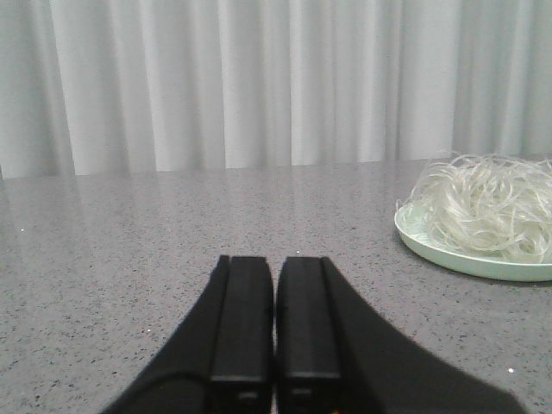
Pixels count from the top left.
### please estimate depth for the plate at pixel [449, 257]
35.7cm

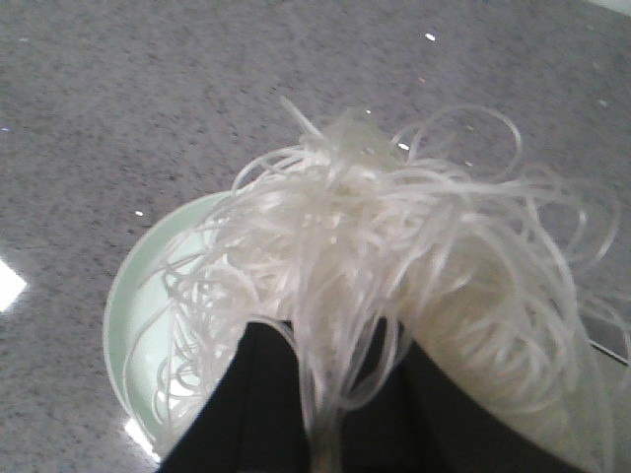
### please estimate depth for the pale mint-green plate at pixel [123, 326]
33.5cm

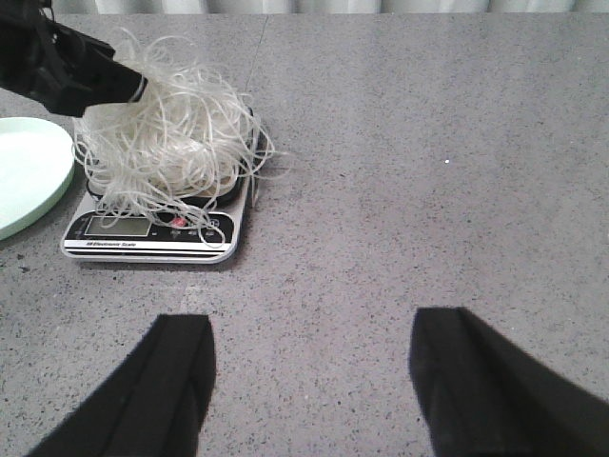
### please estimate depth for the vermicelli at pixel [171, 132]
39.7cm

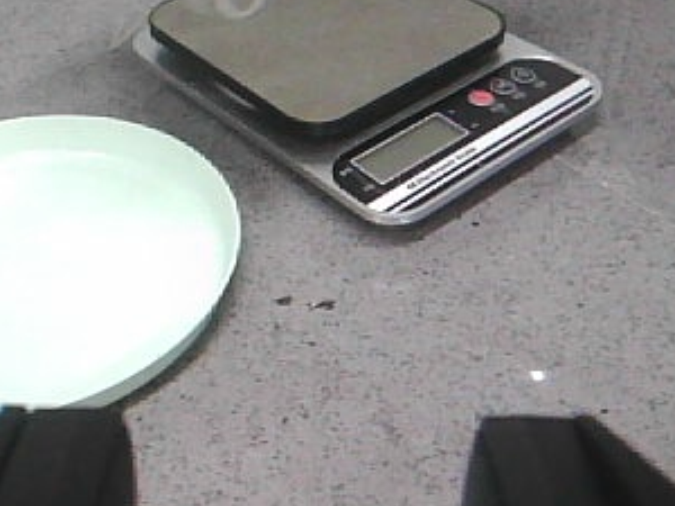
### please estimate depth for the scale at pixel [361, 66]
50.9cm

